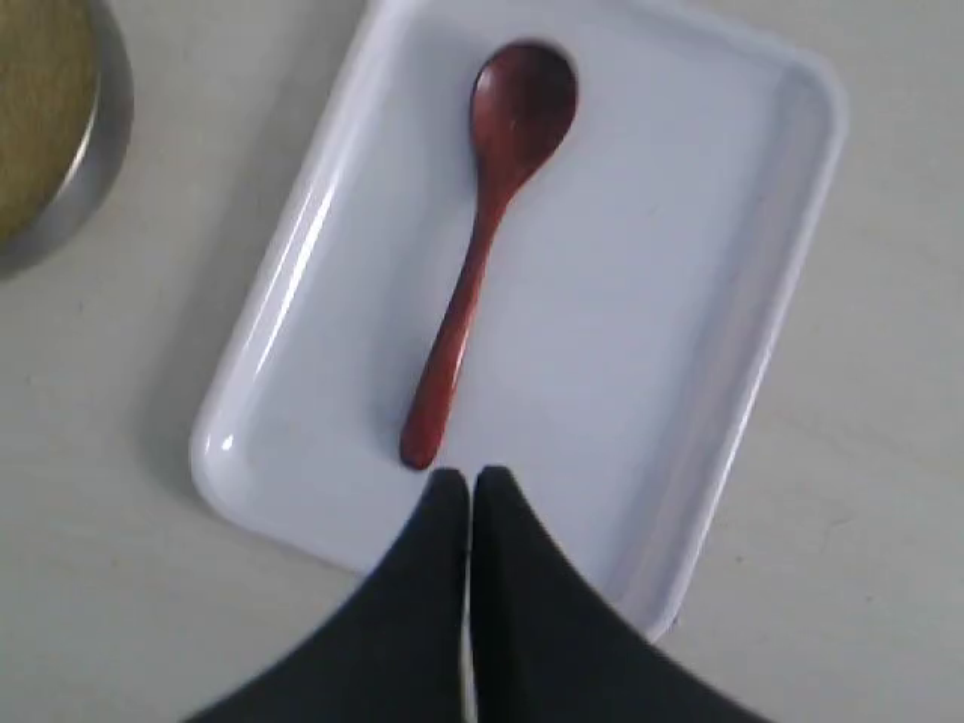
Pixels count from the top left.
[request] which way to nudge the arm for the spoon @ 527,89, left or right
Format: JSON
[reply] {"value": "right"}
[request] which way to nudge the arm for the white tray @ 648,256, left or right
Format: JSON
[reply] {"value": "right"}
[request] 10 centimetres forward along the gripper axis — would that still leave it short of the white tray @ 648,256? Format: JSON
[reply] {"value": true}
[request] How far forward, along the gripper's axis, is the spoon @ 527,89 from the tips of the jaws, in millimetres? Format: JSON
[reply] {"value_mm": 214}
